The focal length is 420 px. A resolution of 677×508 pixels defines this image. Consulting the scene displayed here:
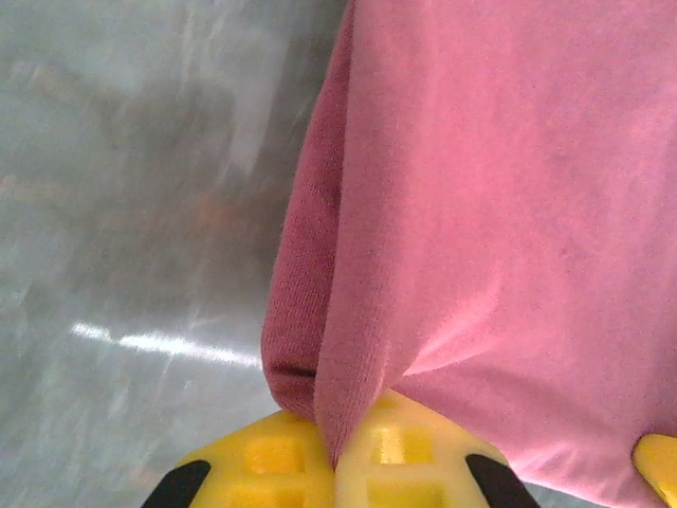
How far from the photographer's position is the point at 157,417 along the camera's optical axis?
0.13 metres

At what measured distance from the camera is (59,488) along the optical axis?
126 mm

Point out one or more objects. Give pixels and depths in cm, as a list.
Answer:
- maroon t-shirt [497,212]: 13.1 cm

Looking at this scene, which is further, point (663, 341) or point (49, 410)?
point (663, 341)

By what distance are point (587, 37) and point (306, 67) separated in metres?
0.09

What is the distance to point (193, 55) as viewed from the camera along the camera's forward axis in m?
0.11

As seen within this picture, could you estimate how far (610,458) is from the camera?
164mm

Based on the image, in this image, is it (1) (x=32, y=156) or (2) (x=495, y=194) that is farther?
(2) (x=495, y=194)

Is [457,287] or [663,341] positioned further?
[663,341]

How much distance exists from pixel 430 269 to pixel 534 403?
0.237ft

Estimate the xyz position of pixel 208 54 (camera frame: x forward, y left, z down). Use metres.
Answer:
(0.107, 0.032, -0.052)

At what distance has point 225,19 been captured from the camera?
0.350ft

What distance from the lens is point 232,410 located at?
0.452 ft

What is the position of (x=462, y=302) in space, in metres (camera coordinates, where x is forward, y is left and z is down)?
(0.126, -0.039, 0.014)

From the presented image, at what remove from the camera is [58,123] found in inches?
3.97

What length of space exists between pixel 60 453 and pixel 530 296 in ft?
0.51

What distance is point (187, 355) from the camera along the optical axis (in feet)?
0.42

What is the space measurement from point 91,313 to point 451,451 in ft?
0.33
